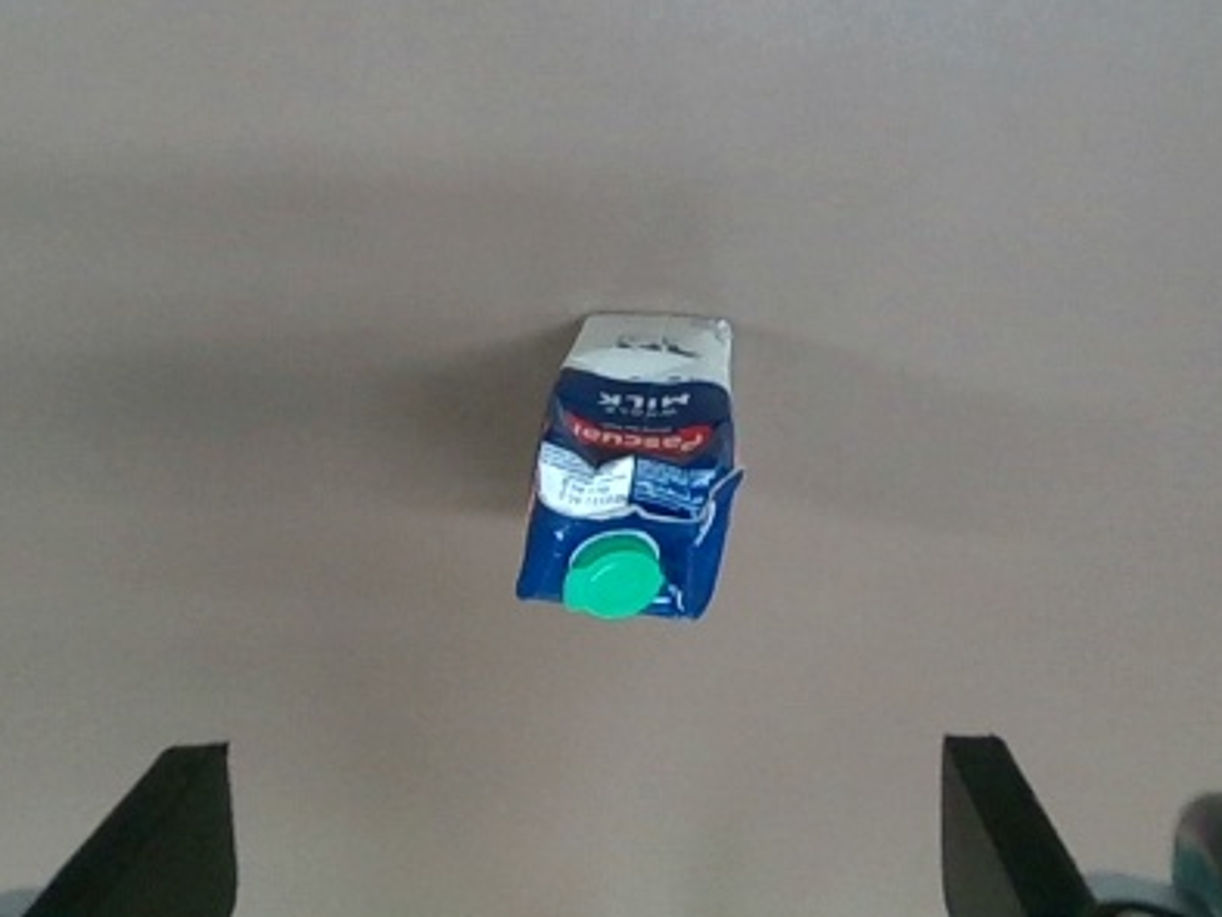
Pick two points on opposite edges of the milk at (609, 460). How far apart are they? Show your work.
Physical size ~ 7.2 cm
Endpoints: (538, 450), (738, 478)
Size in the image = sqrt((738 - 538)**2 + (478 - 450)**2) = 202 px
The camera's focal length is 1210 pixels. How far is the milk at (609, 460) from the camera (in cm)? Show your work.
Distance = focal length * physical size / size in the image = 1210 * 7.2 / 202 = 43.1 cm
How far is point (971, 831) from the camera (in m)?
0.136
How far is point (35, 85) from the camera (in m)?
0.578
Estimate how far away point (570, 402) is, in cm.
46.4
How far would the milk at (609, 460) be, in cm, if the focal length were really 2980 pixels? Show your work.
Distance = focal length * physical size / size in the image = 2980 * 7.2 / 202 = 106.2 cm
